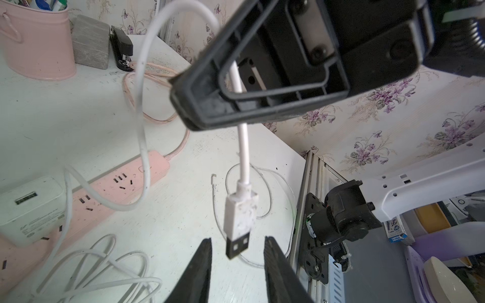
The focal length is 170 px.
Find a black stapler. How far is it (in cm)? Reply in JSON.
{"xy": [121, 46], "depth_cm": 40.8}
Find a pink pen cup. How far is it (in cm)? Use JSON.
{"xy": [37, 39], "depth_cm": 27.5}
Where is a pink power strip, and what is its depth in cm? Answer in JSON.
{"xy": [159, 164], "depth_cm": 29.6}
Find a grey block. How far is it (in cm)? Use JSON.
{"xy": [91, 42], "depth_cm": 38.9}
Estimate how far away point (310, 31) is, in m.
0.079
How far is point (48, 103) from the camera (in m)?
0.294
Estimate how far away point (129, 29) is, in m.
0.587
